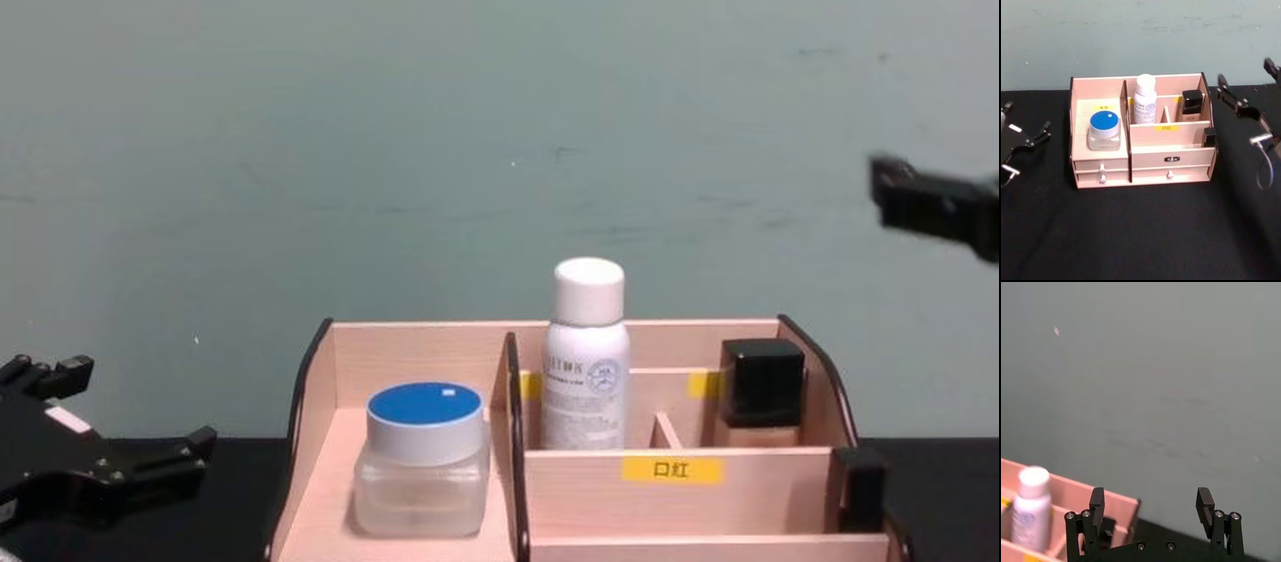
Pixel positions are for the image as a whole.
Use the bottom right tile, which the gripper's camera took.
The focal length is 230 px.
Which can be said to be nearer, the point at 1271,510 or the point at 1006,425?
the point at 1271,510

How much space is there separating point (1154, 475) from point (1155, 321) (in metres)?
0.312

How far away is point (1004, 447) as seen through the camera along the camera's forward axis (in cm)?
57.1

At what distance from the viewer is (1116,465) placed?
1.690 ft

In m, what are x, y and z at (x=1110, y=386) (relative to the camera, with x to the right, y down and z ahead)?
(-0.063, -0.072, 0.472)

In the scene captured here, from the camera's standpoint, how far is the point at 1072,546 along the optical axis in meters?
0.118

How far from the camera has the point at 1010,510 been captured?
1.001 ft

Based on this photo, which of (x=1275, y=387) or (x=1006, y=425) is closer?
(x=1275, y=387)

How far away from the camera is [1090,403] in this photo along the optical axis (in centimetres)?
49.1

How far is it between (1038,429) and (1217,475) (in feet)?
1.356

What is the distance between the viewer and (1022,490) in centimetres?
26.9

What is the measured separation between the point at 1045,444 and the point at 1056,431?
0.050 metres

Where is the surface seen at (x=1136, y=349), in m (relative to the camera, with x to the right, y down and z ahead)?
(-0.009, -0.139, 0.443)

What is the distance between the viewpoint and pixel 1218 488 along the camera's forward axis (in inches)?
18.77

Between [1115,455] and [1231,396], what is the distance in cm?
26.8

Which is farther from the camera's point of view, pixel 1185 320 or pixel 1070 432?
pixel 1070 432

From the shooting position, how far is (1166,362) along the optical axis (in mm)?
437

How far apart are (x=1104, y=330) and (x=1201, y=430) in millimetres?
273

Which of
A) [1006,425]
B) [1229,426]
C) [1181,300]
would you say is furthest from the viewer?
[1006,425]

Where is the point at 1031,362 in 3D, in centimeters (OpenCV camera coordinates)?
(-24.0, -12.9, 49.7)

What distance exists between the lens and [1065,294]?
446 millimetres

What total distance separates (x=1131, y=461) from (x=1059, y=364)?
10.23 inches

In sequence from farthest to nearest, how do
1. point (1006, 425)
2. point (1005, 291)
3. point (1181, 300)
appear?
point (1006, 425), point (1005, 291), point (1181, 300)
